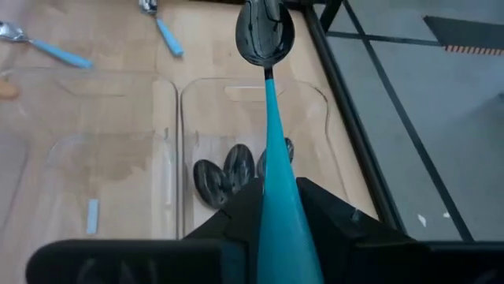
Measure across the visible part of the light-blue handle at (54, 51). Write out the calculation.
Actual span ≈ 9.4 cm
Endpoints: (31, 42), (91, 66)
Apparent span = sqrt((91 - 31)^2 + (66 - 42)^2) = 65 px
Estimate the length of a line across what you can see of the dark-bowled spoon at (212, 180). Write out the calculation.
Actual span ≈ 3.9 cm
Endpoints: (199, 194), (222, 171)
Apparent span = sqrt((222 - 199)^2 + (194 - 171)^2) = 33 px
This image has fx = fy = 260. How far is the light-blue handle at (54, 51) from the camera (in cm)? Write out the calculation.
Distance from the camera = focal length * actual span / apparent span = 260 * 9.4 / 65 = 37.6 cm
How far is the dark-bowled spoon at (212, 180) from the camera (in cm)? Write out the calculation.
Distance from the camera = focal length * actual span / apparent span = 260 * 3.9 / 33 = 30.7 cm
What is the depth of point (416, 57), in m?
2.130
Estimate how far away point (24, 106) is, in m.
0.322
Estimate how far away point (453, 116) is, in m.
1.866
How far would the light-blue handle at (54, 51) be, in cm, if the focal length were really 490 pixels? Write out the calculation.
Distance from the camera = focal length * actual span / apparent span = 490 * 9.4 / 65 = 70.9 cm
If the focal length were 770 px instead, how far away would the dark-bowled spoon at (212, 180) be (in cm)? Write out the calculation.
Distance from the camera = focal length * actual span / apparent span = 770 * 3.9 / 33 = 91.0 cm
